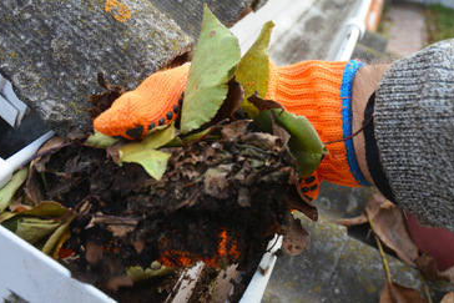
The photo places the blue elastic wristband at a depth of 13.9 inches.
Measured end to end, the knitted glove cuff is approximately 3.5 inches.
To grasp the orange glove, the gripper must open about 3.5 inches.
The distance between the lens and the knitted glove cuff is 14.1 inches.
The object referred to as the blue elastic wristband is roughly 3.2 inches long.
